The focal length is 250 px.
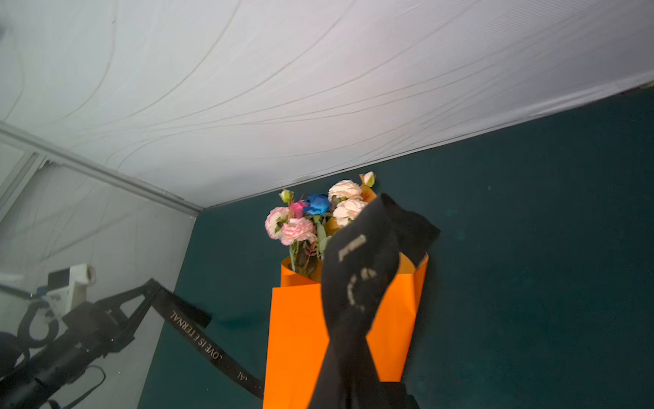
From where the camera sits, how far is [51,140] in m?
0.631

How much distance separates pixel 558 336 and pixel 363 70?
0.430 metres

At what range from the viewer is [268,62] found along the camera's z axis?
382 mm

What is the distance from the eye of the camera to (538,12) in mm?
278

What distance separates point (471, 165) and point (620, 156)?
0.190m

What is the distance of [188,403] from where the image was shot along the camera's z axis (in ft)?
1.975

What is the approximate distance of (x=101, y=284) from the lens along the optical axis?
27.80 inches

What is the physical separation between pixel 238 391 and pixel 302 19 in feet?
2.114

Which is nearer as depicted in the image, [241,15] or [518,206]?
[241,15]

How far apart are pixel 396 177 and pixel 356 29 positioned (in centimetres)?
27.6

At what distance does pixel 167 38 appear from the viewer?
1.194ft

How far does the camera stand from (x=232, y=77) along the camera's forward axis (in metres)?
0.414

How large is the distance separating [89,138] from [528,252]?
903 mm

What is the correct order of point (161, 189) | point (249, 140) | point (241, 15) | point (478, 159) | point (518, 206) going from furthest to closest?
point (161, 189) > point (249, 140) > point (478, 159) > point (518, 206) > point (241, 15)

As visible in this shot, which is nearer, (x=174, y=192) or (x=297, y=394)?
(x=297, y=394)

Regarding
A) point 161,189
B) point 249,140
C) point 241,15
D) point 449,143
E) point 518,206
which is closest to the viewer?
point 241,15

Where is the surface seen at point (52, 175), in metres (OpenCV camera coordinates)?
(-0.671, -0.069, 0.659)

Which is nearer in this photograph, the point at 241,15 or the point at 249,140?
the point at 241,15

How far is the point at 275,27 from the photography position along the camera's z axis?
33.5 centimetres

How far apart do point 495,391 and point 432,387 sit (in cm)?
8.0

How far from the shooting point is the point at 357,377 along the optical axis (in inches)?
2.65

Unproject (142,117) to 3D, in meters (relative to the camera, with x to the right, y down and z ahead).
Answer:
(-0.369, -0.165, 0.522)

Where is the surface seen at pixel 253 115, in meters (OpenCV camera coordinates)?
(-0.140, -0.162, 0.489)
